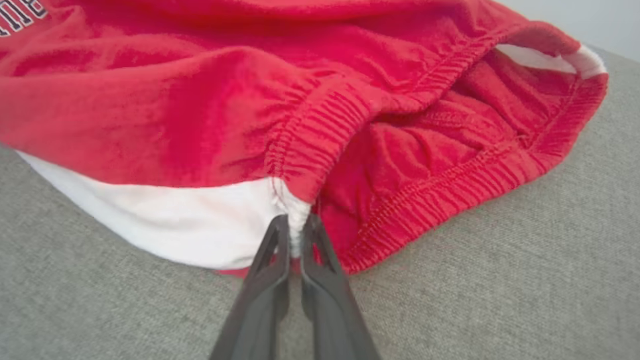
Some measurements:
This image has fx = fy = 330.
Is pixel x=394, y=33 nearer the camera than pixel x=426, y=238, or is it the reverse?
(A) pixel x=426, y=238
(B) pixel x=394, y=33
(A)
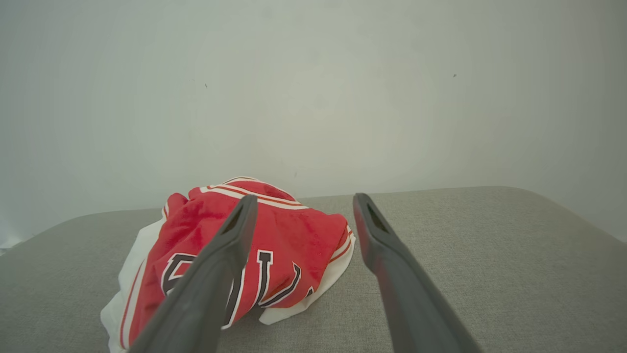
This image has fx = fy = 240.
Is pixel x=272, y=254 nearer the camera than pixel x=580, y=157, or is it the reverse?
(A) pixel x=580, y=157
(B) pixel x=272, y=254
(B)
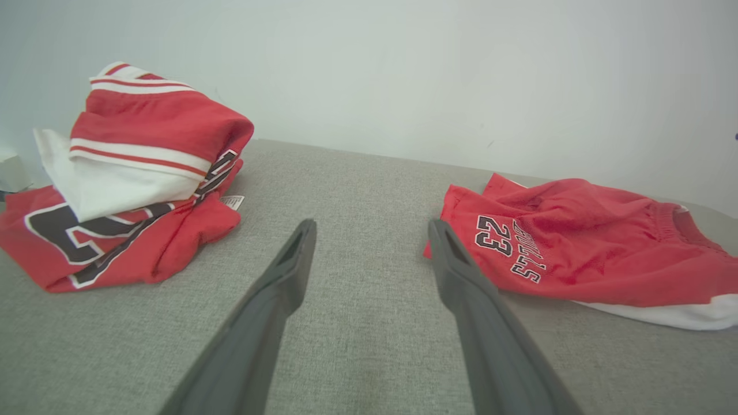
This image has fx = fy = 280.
Is pixel x=618, y=346 nearer the camera than pixel x=642, y=113, or is it the reverse?
(A) pixel x=642, y=113
(B) pixel x=618, y=346
(B)
